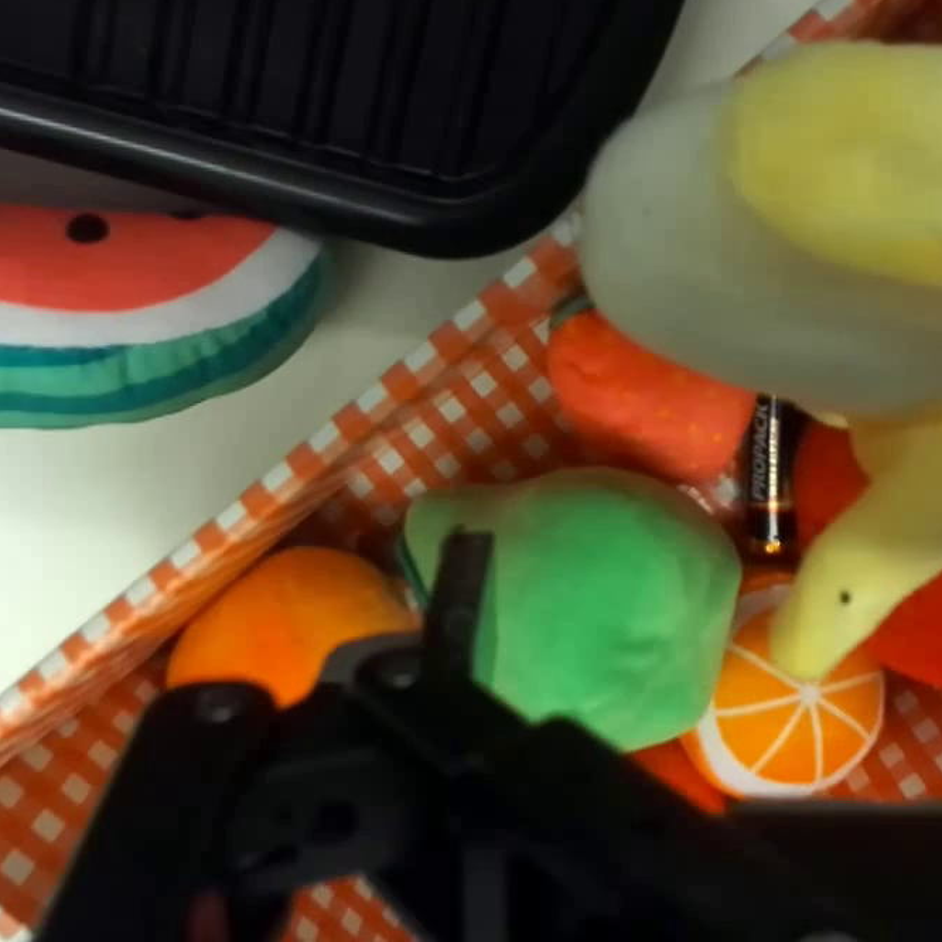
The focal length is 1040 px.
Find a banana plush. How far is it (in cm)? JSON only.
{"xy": [905, 236], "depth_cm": 12.5}
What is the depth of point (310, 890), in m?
0.250
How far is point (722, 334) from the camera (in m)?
0.144
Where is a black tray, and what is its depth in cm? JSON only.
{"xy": [365, 81], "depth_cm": 24.7}
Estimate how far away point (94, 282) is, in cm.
21.6
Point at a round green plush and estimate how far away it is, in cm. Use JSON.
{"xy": [615, 562], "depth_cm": 20.5}
